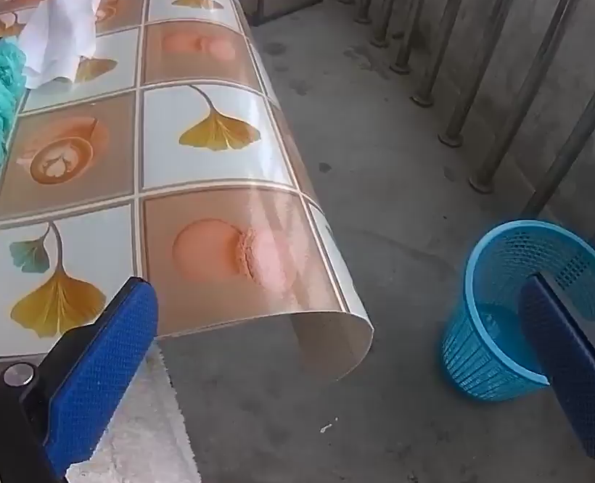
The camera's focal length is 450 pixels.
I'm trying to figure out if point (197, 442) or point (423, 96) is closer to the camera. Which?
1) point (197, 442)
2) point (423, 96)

1)

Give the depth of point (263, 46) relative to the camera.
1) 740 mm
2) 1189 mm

2)

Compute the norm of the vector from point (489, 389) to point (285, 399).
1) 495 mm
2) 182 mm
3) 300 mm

3)

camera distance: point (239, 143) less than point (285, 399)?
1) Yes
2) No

1)

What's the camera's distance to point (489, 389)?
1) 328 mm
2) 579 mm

2)

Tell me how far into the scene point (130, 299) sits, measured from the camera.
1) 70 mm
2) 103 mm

2)

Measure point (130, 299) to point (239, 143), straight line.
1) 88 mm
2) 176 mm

2)

